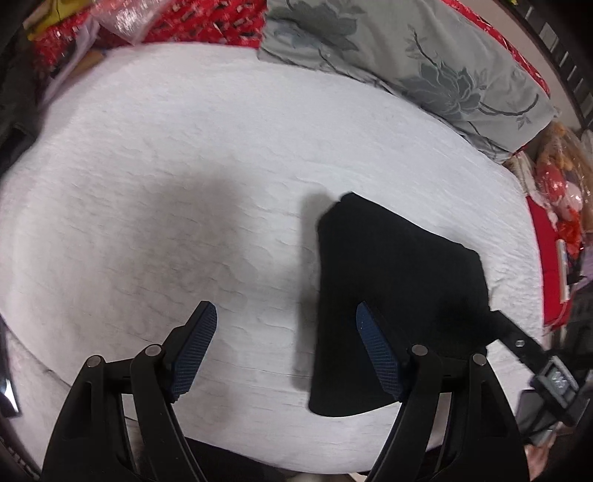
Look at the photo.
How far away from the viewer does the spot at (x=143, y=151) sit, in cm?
18.6 cm
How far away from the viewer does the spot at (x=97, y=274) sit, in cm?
14.1 cm
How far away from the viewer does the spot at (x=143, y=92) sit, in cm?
22.3 cm
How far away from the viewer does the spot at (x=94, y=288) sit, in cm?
13.7 cm
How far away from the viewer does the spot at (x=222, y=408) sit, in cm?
13.7 cm
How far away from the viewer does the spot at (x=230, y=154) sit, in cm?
20.2 cm
